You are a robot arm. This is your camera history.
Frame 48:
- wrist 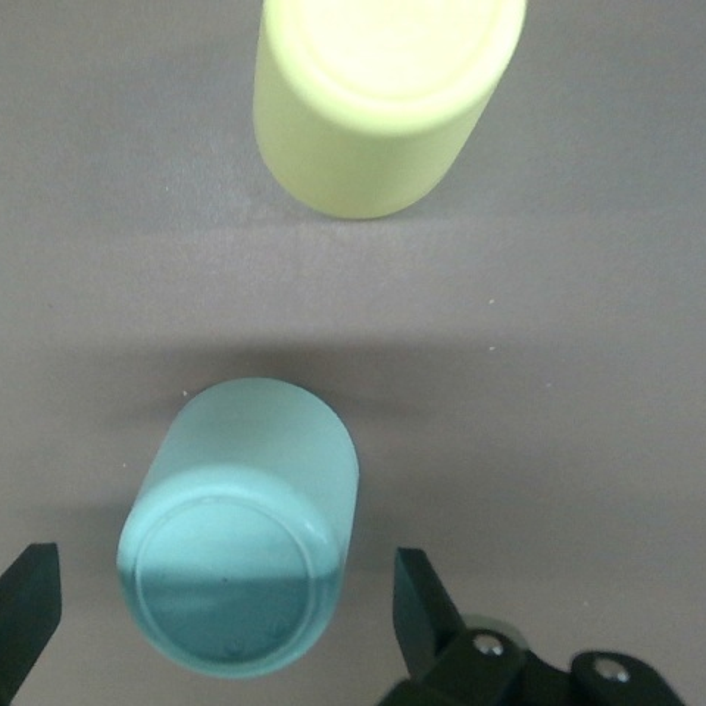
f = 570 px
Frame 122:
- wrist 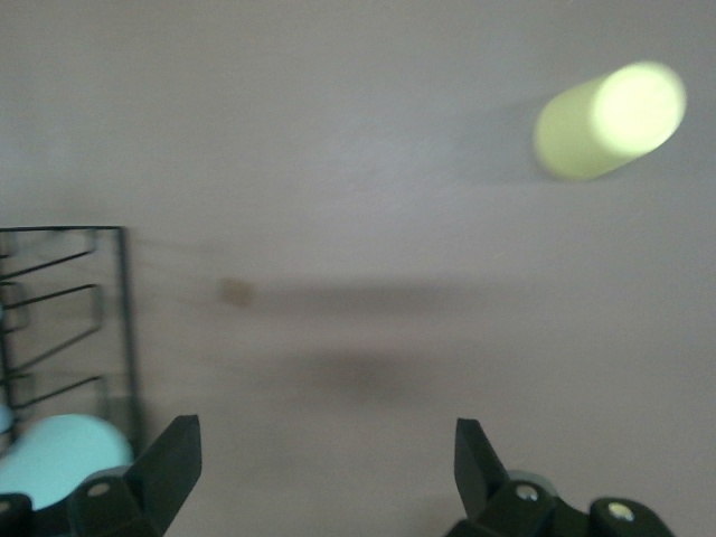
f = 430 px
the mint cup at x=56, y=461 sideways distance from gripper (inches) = left: 8
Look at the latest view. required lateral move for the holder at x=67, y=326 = left
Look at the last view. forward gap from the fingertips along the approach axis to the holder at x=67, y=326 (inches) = 10
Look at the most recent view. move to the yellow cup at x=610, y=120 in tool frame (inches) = right: 7, up: 6 and forward: 5
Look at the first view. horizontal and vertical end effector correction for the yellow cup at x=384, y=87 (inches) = right: 1 and up: 5
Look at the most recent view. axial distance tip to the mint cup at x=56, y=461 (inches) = 6
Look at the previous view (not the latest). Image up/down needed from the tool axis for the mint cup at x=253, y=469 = up
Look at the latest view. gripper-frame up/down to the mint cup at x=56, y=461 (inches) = down: 4
